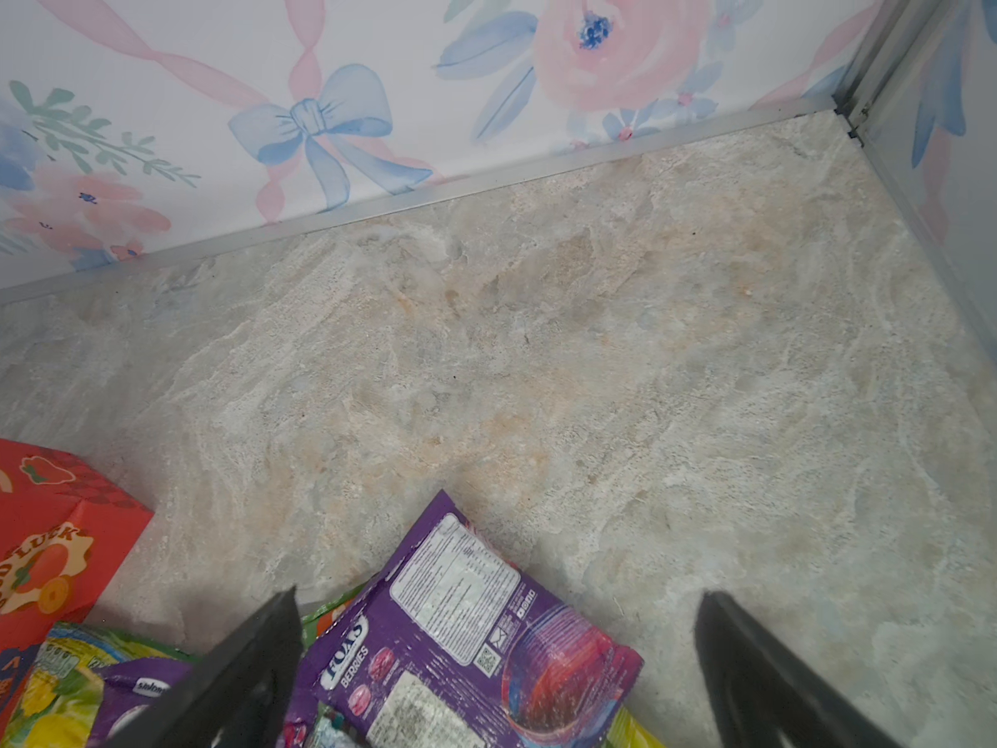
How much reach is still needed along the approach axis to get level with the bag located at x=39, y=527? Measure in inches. That'd be 5.8 inches.
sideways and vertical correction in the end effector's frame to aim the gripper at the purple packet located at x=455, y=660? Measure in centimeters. Shift 2.4 centimeters left and 15.9 centimeters down.
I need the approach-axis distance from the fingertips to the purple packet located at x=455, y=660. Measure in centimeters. The purple packet located at x=455, y=660 is 8.7 centimeters ahead.
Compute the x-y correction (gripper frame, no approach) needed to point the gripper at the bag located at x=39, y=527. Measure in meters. It's 0.302 meters left and 0.121 meters down in the gripper's frame.
